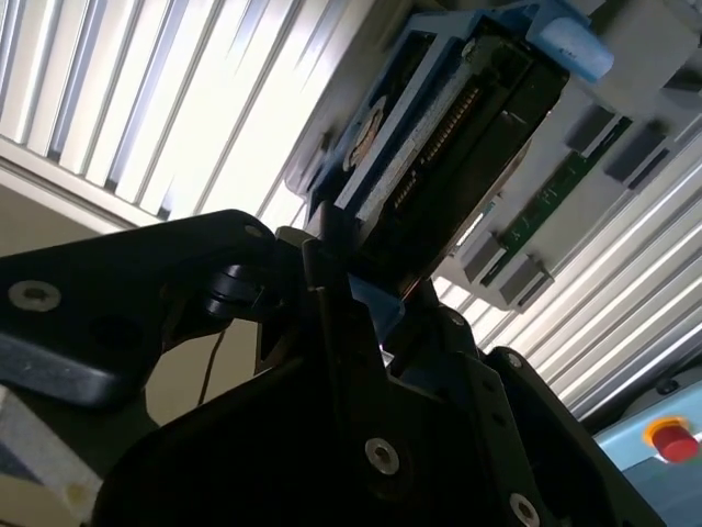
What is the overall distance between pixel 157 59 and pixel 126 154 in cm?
6.8

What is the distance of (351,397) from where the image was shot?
0.234 feet

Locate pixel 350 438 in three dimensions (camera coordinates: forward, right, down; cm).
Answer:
(6.4, 0.0, 2.6)

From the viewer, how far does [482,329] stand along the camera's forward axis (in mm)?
365

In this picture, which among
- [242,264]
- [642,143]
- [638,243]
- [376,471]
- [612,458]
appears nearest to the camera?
[376,471]

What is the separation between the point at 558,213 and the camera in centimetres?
30.5

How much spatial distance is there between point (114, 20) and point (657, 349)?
48.0cm

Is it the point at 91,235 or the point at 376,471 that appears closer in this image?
the point at 376,471

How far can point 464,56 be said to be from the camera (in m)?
0.12

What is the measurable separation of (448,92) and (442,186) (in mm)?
26

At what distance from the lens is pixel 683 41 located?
0.13 metres

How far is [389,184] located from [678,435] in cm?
37.1

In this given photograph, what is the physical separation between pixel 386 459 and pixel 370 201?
91 millimetres

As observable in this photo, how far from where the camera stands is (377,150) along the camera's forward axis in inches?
5.87

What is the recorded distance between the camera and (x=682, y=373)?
1.218ft

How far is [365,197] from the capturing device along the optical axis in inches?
5.78

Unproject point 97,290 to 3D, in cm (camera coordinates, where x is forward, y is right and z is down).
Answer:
(7.3, -4.3, 0.5)

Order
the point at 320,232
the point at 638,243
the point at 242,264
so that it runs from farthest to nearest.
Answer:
the point at 638,243 → the point at 320,232 → the point at 242,264

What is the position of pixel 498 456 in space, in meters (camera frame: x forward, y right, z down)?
(0.074, 0.025, 0.033)

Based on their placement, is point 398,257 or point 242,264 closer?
point 242,264

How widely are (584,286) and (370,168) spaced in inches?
10.59

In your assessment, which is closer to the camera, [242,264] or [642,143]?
[242,264]

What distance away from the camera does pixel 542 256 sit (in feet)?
1.05
